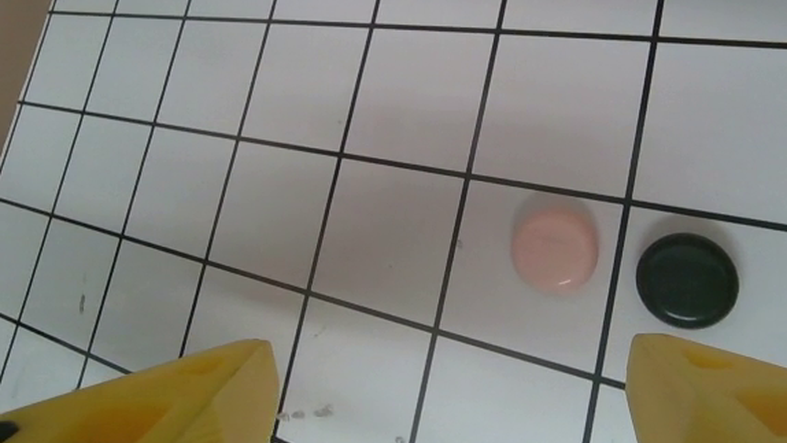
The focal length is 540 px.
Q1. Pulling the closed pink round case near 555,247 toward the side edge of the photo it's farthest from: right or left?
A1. Left.

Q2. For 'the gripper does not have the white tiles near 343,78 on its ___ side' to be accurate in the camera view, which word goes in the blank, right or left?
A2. Right.

